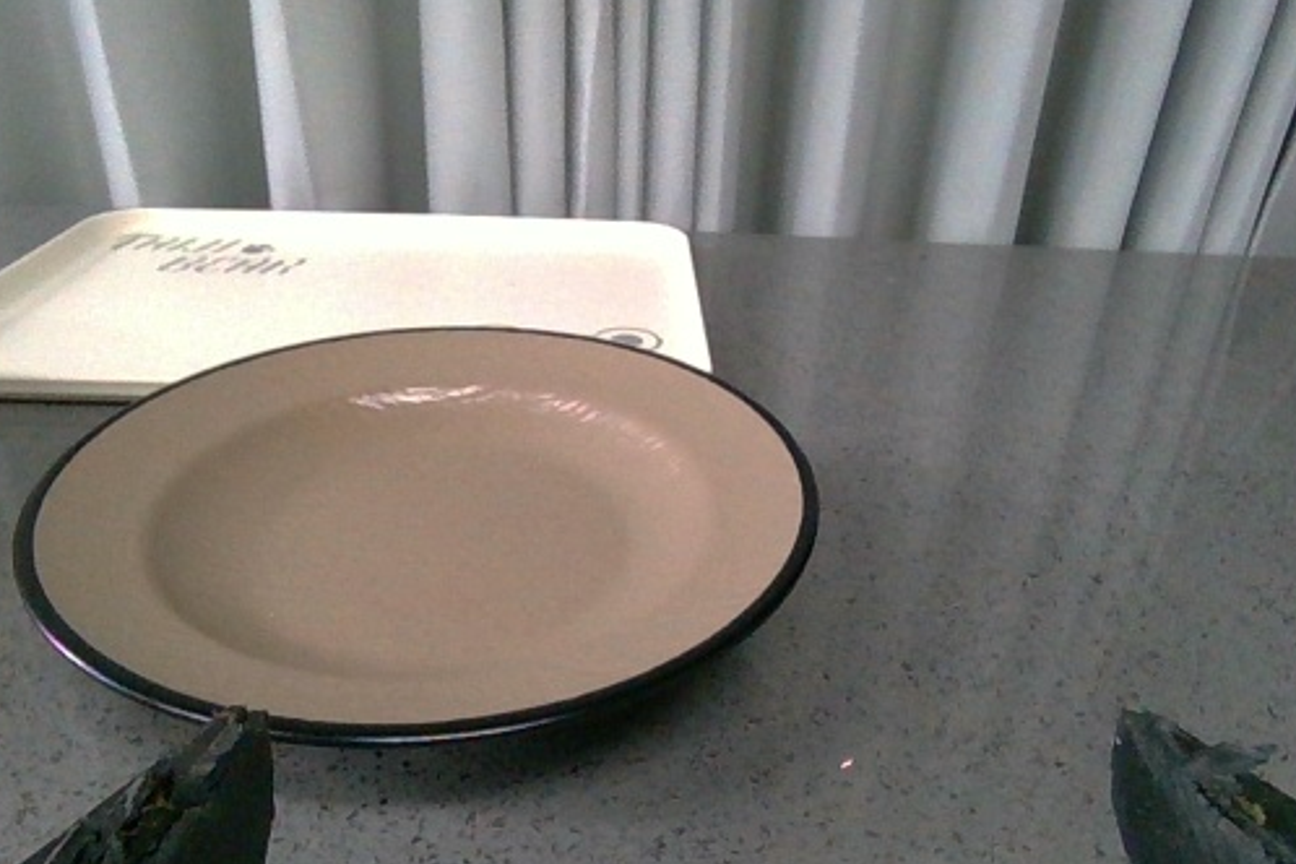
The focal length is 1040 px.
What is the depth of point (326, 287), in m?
0.608
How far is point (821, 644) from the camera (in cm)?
32.0
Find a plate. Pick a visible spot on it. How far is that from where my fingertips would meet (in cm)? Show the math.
Where the fingertips would meet: pixel (668, 739), depth ≈ 10.0 cm
Plate: pixel (404, 534), depth ≈ 34.6 cm
Forward = object depth - fingertip depth = 34.6 - 10.0 = 24.6 cm
Right of the fingertips ≈ -6.8 cm
Down from the fingertips ≈ -1.3 cm
Distance = √(forward² + right² + down²) = √(24.6² + (-6.8)² + (-1.3)²) = 25.6 cm
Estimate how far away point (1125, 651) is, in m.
0.319
